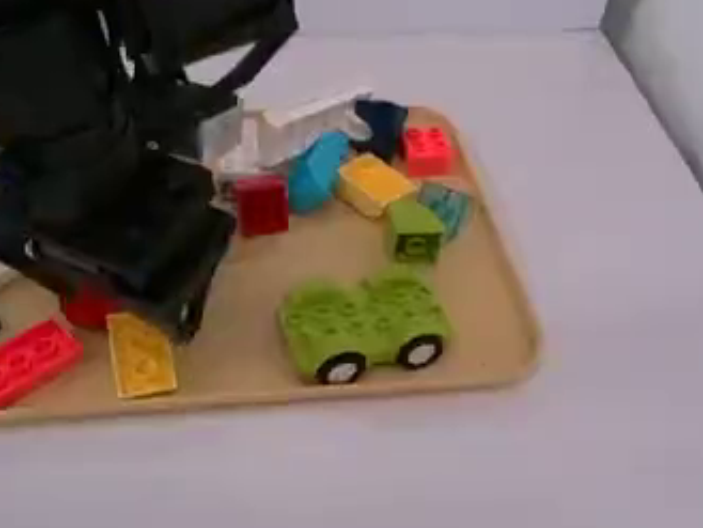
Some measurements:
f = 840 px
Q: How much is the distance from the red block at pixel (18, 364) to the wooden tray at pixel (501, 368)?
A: It comes to 10.9 in.
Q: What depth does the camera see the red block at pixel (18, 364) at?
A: 17.9 in from the camera.
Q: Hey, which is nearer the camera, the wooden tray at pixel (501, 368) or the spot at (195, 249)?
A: That would be the spot at (195, 249).
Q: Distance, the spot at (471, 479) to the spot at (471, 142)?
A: Estimated: 11.8 in.
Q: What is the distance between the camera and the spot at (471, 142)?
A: Roughly 26.1 in from the viewpoint.
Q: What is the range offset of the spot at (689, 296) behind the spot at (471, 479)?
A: Roughly 4.5 in farther from the camera.
